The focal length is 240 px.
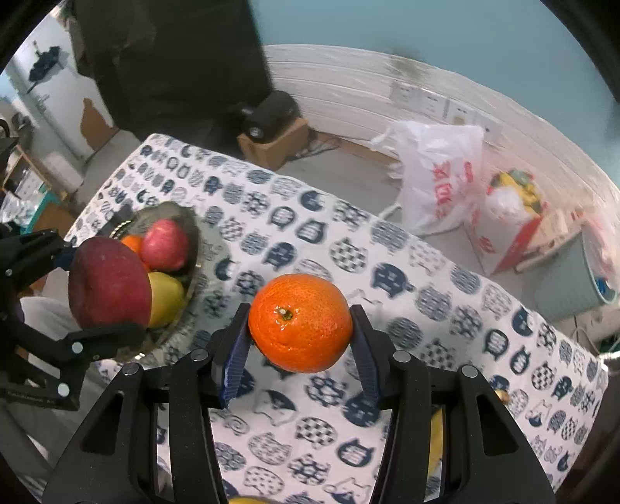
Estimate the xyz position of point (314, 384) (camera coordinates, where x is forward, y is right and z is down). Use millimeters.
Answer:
(212, 15, 132)

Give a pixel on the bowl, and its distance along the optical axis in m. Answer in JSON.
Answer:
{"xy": [167, 211], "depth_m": 0.323}

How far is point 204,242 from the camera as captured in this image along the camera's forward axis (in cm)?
32.9

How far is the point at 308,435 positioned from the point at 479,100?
76.0 cm

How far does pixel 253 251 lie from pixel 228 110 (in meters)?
0.71

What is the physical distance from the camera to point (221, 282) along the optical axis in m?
0.28

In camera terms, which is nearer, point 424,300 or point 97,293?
point 97,293

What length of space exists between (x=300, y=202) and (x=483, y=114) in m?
0.58

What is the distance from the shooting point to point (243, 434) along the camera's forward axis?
0.627ft

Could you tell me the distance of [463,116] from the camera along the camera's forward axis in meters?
0.46

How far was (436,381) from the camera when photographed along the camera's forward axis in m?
0.06

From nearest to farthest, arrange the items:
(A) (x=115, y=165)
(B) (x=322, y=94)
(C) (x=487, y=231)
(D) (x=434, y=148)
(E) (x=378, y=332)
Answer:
1. (E) (x=378, y=332)
2. (C) (x=487, y=231)
3. (D) (x=434, y=148)
4. (B) (x=322, y=94)
5. (A) (x=115, y=165)

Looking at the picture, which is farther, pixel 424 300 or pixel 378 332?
pixel 424 300

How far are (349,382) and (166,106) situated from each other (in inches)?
32.34

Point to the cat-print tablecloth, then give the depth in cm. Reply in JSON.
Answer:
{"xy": [388, 252], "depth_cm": 25.0}

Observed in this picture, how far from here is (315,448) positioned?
18.2 cm

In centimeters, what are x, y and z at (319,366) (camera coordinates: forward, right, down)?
(9.2, 0.8, 4.8)

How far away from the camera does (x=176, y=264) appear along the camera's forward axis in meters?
0.29

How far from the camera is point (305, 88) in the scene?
0.74m
